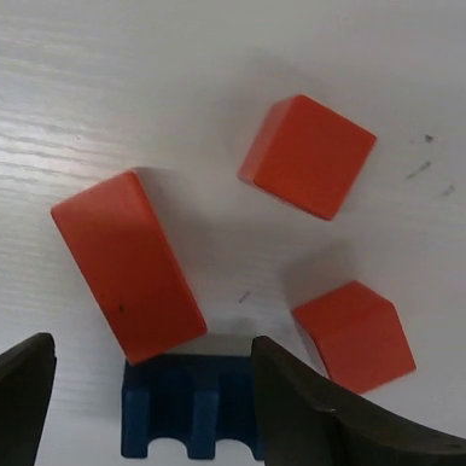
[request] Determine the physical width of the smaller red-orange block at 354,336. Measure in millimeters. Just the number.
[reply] 30
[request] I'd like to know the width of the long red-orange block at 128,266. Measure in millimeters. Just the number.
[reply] 29
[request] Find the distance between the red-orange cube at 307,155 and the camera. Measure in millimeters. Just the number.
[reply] 145
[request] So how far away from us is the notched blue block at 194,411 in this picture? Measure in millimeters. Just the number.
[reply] 168
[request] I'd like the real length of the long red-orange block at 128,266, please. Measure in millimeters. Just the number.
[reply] 59
